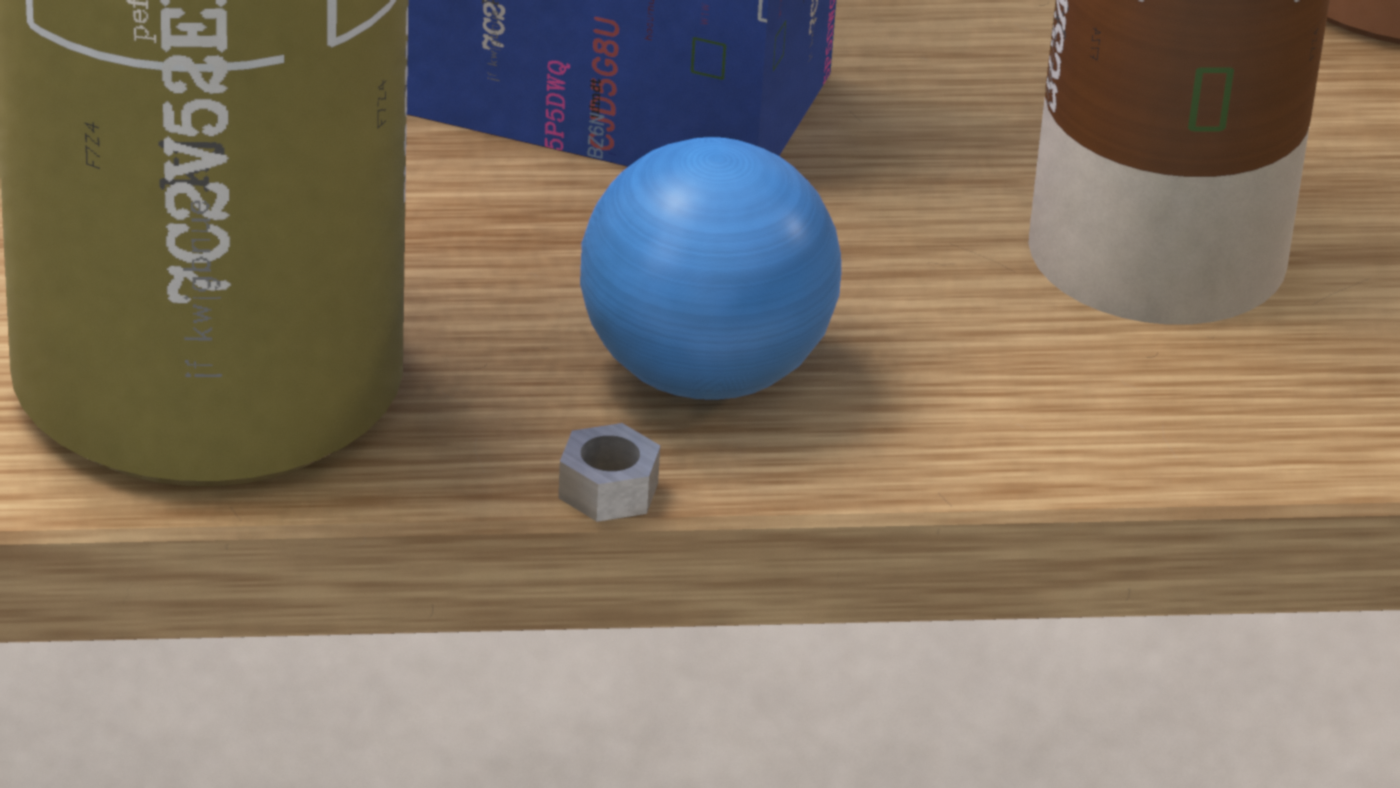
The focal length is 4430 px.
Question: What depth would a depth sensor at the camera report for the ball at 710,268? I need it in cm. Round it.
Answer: Approx. 93 cm.

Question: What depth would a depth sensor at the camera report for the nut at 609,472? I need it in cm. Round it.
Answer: Approx. 93 cm.

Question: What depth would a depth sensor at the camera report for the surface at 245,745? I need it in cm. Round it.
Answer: Approx. 221 cm.

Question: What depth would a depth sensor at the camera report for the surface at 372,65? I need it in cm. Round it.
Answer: Approx. 89 cm.

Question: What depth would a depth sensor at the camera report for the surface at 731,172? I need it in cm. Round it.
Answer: Approx. 94 cm.

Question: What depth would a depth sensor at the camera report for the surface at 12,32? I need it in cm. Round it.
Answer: Approx. 88 cm.

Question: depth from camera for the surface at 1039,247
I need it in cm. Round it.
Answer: Approx. 101 cm.

